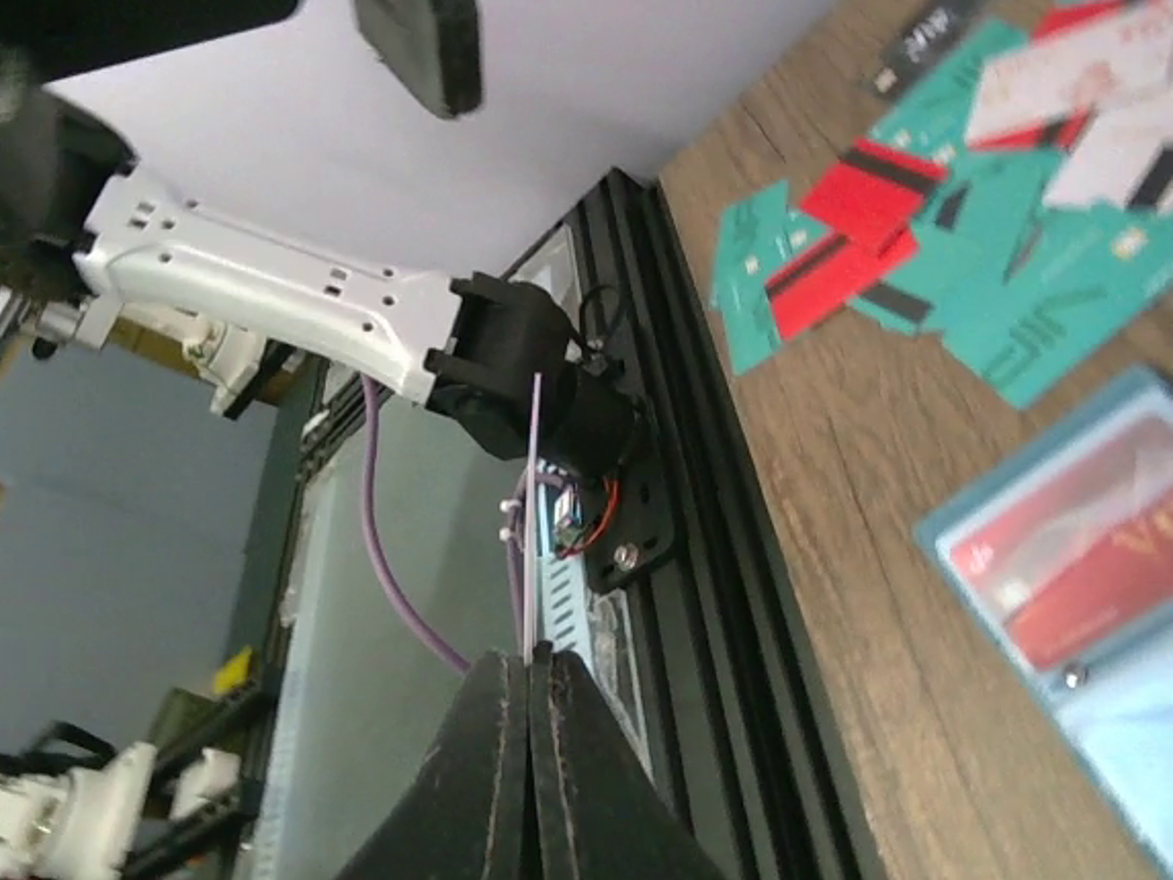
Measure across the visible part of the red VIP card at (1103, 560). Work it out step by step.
Real size ≈ 6.3 cm
Endpoints: (1044, 463), (1138, 617)
Apparent size = sqrt((1138 - 1044)^2 + (617 - 463)^2) = 180 px
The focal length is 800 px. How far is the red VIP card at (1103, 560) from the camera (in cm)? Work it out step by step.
Depth = focal length * real size / apparent size = 800 * 6.3 / 180 = 28.0 cm
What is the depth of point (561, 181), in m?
0.737
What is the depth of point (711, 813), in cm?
35.7
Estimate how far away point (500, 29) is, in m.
0.635
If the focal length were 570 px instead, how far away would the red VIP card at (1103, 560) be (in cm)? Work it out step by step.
Depth = focal length * real size / apparent size = 570 * 6.3 / 180 = 19.9 cm
